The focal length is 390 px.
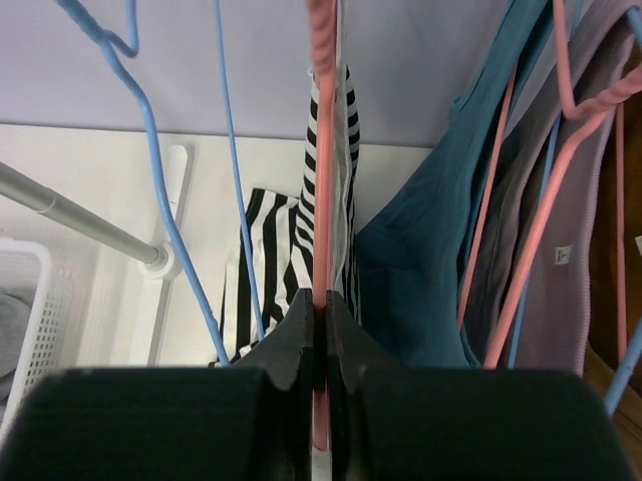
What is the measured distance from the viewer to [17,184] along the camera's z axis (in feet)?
0.966

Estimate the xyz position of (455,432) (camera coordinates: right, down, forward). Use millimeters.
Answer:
(10, 15, 30)

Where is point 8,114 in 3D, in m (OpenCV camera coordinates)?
(-0.517, -0.213, 0.635)

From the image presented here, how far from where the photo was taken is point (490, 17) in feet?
1.194

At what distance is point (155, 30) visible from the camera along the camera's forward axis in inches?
16.62

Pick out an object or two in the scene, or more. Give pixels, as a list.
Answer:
- pink hanger (322,150)

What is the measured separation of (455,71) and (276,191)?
11.70 inches

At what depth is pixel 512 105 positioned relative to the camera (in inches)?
10.10

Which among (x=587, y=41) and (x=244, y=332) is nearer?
(x=587, y=41)

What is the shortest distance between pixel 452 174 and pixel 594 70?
0.370ft

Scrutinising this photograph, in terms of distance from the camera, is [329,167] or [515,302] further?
[515,302]

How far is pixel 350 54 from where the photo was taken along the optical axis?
430 millimetres

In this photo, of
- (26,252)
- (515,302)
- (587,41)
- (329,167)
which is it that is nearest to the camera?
(329,167)

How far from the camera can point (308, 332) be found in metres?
0.098

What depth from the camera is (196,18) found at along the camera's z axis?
1.312 feet

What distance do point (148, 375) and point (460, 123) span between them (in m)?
0.346

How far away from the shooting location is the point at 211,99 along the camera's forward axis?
1.774ft

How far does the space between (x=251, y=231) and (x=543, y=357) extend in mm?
443
